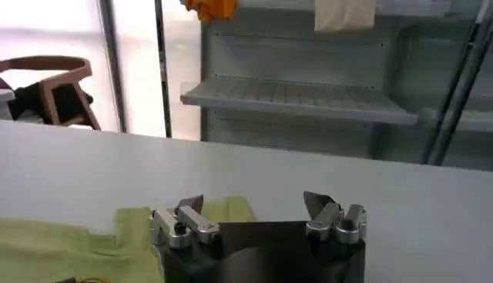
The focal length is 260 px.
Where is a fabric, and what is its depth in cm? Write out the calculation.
Position in the image: (341, 14)
Edge pixels: (315, 16), (374, 16)
Apparent span = 374 - 315 = 59 px
Physical span ≈ 19.0 cm
Distance = focal length × physical span / apparent span = 260 × 19.0 / 59 = 83.7 cm
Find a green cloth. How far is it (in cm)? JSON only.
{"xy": [50, 253], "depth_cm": 23.7}
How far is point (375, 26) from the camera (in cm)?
114.9
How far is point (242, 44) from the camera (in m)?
1.265
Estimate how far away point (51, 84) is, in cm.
125.1
